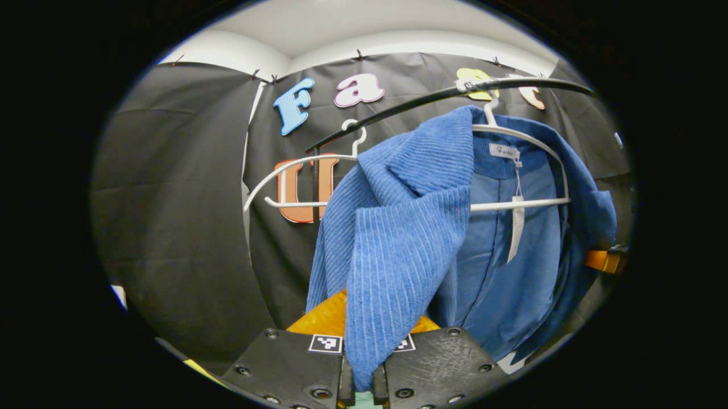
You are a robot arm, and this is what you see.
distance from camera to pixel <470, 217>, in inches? Approximately 6.0 in.
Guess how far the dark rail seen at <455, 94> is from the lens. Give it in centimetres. 16.1 cm or so.
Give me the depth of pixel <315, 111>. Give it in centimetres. About 68.2 cm.
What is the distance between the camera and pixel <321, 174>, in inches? 25.6 in or so.
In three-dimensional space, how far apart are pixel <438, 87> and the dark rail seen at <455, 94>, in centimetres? 56.1 cm
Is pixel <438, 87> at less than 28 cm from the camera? no
